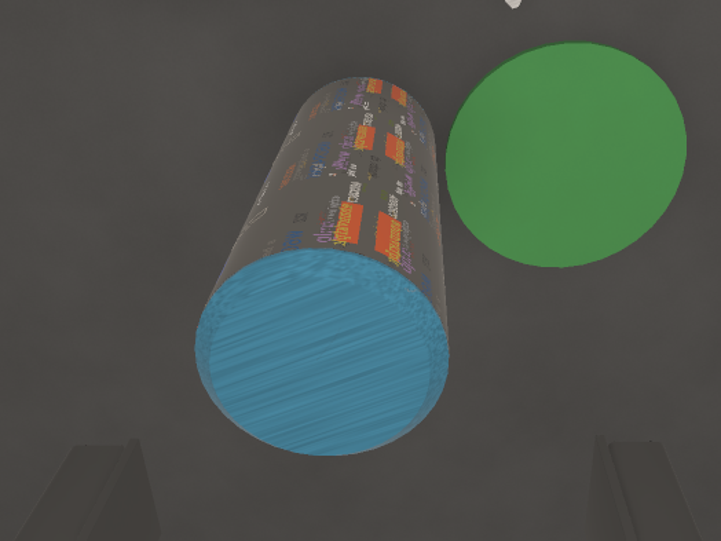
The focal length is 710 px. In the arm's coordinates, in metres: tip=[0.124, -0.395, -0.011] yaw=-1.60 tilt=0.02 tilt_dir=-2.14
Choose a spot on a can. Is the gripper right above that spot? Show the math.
Can: at (335, 282)
Where the gripper would land: (381, 336)
Offset right in the picture ≈ -0.007 m
Offset up in the picture ≈ 0.013 m
Picture right, in the arm's axes = (cos(yaw), sin(yaw)) = (cos(-1.60), sin(-1.60)) = (-0.029, -1.000)
Picture up, in the arm's axes = (-sin(yaw), cos(yaw)) = (1.000, -0.029)
Move = offset right × picture right + offset up × picture up = -0.007 × (-0.029, -1.000) + 0.013 × (1.000, -0.029) = (0.013, 0.007) m
Target = tip + move = (0.124, -0.395) + (0.013, 0.007) = (0.137, -0.388) m
Length of the move = √(0.013² + 0.007²) = 0.015 m
Lined up (within 0.02 m)? 0.015 < 0.02, so yes
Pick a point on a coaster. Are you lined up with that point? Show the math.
Coaster: at (566, 153)
Where the gripper would land: (381, 336)
Offset right in the picture ≈ 0.062 m
Offset up in the picture ≈ -0.012 m (measured in the arm's xy plane; from this camera angle, the point appears above the landing spot)
Picture right, in the arm's axes = (cos(yaw), sin(yaw)) = (cos(-1.60), sin(-1.60)) = (-0.029, -1.000)
Picture up, in the arm's axes = (-sin(yaw), cos(yaw)) = (1.000, -0.029)
Move = offset right × picture right + offset up × picture up = 0.062 × (-0.029, -1.000) + (-0.012) × (1.000, -0.029) = (-0.014, -0.062) m
Target = tip + move = (0.124, -0.395) + (-0.014, -0.062) = (0.110, -0.457) m
Length of the move = √((-0.014)² + (-0.062)²) = 0.064 m
Lined up (within 0.02 m)? 0.064 ≥ 0.02, so no
